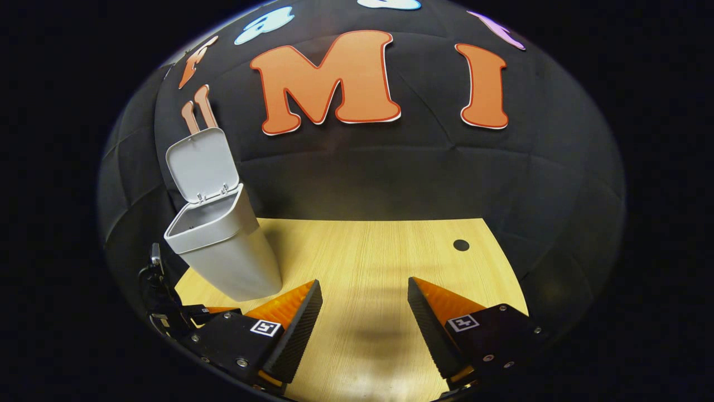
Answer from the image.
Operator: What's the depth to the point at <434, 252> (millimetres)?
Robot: 455 millimetres.
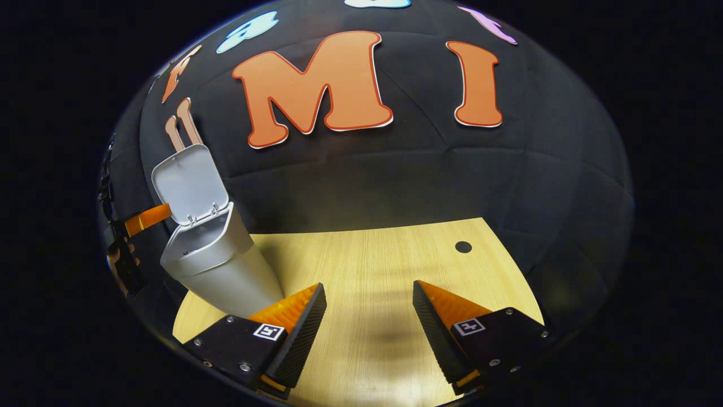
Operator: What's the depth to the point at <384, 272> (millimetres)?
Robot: 446 millimetres.
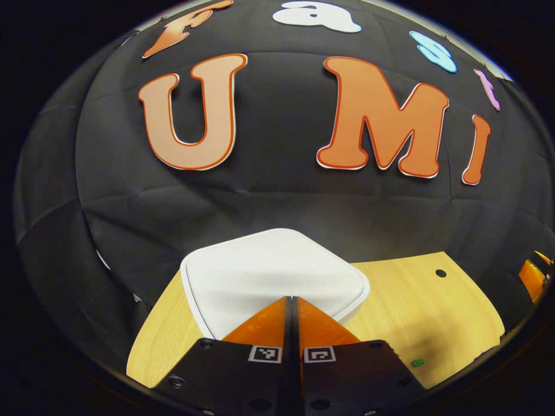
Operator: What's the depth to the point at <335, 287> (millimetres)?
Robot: 199 millimetres.
